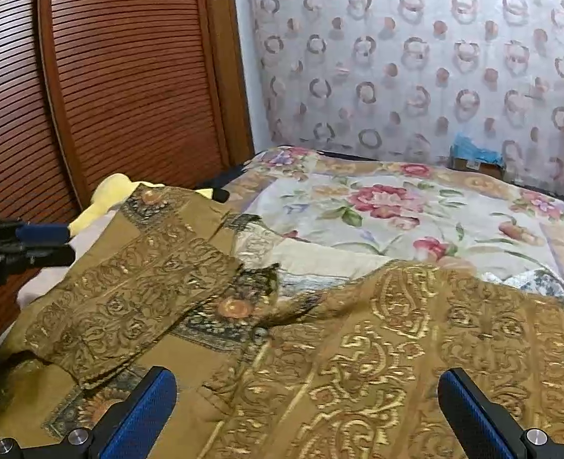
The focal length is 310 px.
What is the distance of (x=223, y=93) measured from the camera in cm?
128.9

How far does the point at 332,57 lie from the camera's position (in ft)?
5.908

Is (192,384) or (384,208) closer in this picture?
(192,384)

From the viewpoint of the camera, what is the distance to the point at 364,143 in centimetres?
198.8

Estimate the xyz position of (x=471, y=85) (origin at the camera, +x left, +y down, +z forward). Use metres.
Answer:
(-1.060, -0.899, 1.463)

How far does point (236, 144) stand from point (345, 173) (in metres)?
0.540

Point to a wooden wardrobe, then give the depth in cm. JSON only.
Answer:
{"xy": [82, 88], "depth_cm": 75.2}

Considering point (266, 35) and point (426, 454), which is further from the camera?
point (266, 35)

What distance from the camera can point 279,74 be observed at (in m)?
2.026

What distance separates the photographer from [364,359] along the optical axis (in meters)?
0.188

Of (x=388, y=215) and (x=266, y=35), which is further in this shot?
(x=266, y=35)

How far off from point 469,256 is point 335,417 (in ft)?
2.305

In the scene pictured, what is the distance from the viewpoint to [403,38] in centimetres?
153.1

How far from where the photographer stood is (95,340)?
0.771ft

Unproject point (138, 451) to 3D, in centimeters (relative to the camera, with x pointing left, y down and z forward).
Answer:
(4.5, 6.2, 6.8)

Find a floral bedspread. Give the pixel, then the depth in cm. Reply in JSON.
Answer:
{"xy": [411, 209], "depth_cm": 94.2}

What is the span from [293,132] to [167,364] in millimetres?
2157

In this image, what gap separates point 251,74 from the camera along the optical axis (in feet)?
6.884
